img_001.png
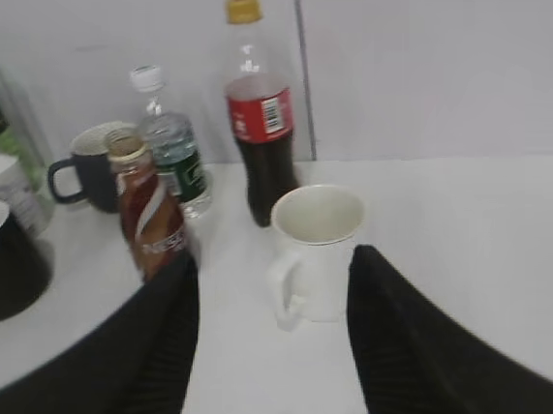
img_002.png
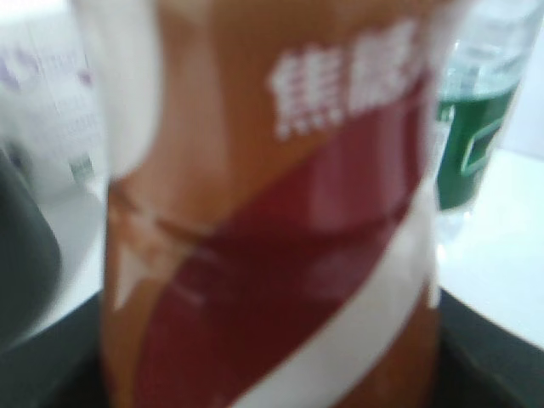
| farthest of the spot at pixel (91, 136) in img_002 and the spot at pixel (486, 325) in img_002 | spot at pixel (91, 136) in img_002 |
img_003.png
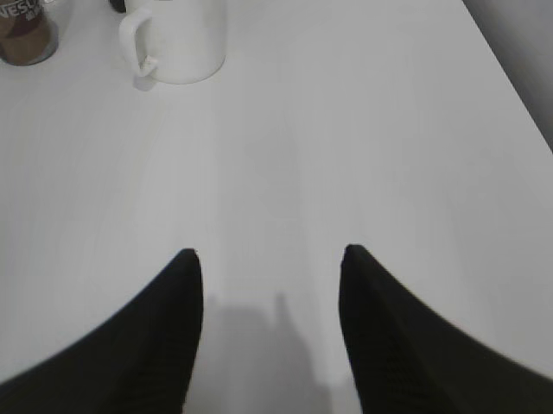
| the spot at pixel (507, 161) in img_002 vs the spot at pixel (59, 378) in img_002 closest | spot at pixel (59, 378) in img_002 |
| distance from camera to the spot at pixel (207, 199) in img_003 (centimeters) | 34 |
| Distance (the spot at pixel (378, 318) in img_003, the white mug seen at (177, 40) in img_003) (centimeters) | 35 |
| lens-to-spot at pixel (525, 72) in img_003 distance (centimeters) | 48 |
